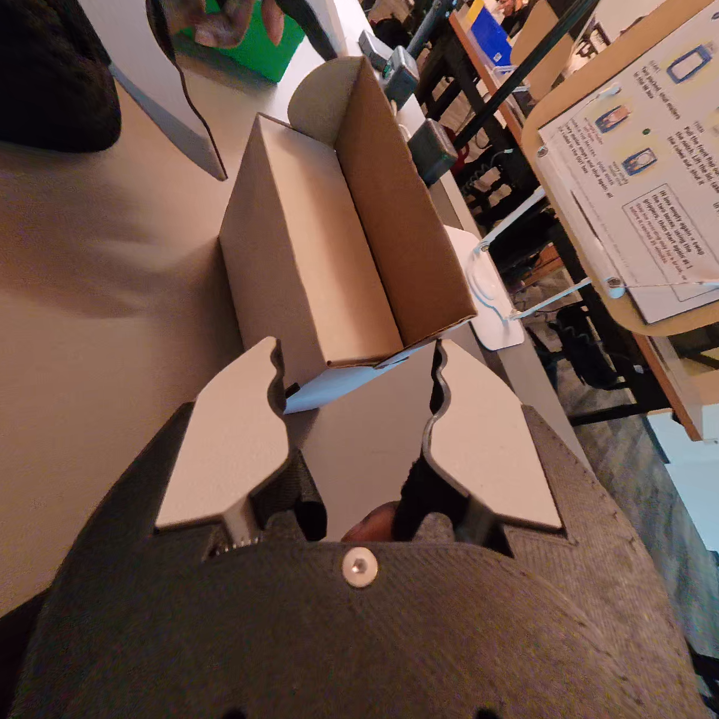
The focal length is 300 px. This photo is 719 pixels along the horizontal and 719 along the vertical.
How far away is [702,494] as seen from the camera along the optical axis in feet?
10.768

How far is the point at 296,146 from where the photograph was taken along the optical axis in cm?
17.6

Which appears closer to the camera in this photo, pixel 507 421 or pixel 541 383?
pixel 507 421

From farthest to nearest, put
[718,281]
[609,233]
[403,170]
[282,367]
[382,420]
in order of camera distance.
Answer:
[609,233] → [718,281] → [382,420] → [403,170] → [282,367]

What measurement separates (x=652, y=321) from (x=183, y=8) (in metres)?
0.488

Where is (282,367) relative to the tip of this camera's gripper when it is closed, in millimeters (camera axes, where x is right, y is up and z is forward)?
(-30, -11, -27)

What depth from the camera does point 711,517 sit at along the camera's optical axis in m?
3.247

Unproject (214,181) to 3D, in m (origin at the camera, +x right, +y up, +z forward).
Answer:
(-0.127, 0.156, 0.264)

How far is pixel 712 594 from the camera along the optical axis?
285.2 cm

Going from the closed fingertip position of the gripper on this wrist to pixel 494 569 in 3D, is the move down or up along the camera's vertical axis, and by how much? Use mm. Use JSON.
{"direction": "down", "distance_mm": 43}

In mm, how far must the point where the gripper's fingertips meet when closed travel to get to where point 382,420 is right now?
151

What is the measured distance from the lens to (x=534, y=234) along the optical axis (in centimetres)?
179.5

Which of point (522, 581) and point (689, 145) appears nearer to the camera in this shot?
point (522, 581)

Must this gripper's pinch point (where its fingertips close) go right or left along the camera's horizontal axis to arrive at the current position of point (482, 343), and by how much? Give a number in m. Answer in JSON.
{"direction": "right", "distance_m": 0.180}

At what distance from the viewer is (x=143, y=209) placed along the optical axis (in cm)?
21.8

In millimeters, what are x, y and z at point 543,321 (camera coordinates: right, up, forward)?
(1727, 357, 2830)

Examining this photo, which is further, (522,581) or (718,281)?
(718,281)

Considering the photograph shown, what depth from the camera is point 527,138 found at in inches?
16.07

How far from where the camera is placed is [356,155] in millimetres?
177

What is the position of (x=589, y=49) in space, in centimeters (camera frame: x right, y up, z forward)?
(149.7, 201.5, 195.9)

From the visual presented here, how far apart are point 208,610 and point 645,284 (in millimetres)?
471

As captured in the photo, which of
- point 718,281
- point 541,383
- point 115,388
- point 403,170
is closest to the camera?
point 403,170

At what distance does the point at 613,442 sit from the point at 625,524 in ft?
11.879

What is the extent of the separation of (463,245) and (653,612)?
551mm

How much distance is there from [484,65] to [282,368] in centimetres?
212.2

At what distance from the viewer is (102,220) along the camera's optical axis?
0.651 ft

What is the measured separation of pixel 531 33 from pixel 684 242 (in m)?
1.923
